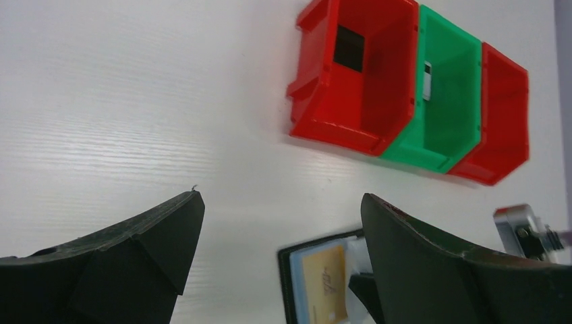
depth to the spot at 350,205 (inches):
14.3
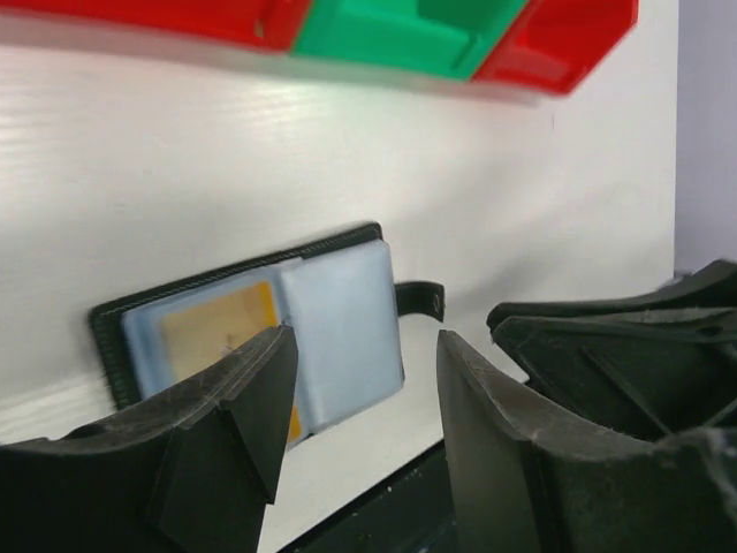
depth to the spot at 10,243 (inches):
7.0
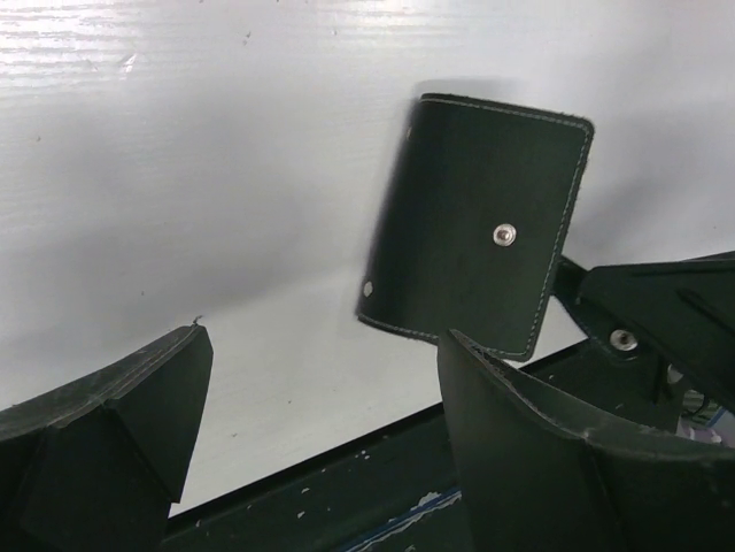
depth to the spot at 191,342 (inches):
5.0
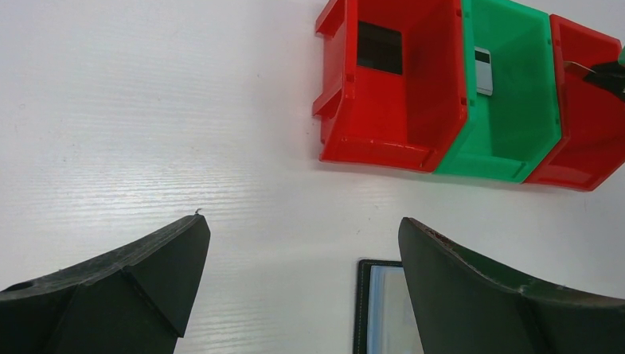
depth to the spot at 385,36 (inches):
15.0
